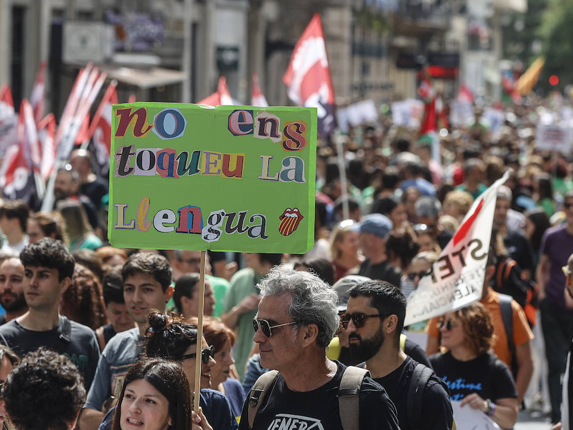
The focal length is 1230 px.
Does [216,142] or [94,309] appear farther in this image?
[94,309]

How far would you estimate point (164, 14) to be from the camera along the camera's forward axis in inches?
1304

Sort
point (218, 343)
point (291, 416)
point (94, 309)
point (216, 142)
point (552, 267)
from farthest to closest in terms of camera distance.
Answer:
point (552, 267), point (94, 309), point (218, 343), point (216, 142), point (291, 416)

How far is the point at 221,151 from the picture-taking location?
4762 millimetres

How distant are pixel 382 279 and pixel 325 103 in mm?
5986

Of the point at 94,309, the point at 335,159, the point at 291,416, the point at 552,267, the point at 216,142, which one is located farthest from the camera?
the point at 335,159

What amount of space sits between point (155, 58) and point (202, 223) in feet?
78.9

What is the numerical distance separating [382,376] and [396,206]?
6298mm

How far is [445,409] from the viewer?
4.70m

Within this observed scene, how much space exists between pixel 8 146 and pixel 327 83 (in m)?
3.59

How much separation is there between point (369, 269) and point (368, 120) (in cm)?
2202

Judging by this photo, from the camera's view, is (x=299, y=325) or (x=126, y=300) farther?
(x=126, y=300)

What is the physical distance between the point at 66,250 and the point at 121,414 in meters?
2.14

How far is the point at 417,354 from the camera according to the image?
17.9 feet

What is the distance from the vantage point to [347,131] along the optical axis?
1204 inches

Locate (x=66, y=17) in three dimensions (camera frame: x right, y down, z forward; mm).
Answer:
(-5029, -4521, 28177)

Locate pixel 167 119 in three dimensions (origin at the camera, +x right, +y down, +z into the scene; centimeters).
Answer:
(-47, -38, 485)

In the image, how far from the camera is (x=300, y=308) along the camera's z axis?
4.13 meters

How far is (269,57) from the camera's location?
41495 mm

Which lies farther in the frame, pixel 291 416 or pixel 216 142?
pixel 216 142

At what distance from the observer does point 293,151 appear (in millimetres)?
4828

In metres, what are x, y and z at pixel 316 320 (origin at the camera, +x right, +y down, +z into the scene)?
(0.10, 0.36, 4.15)

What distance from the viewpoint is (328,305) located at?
4187 millimetres
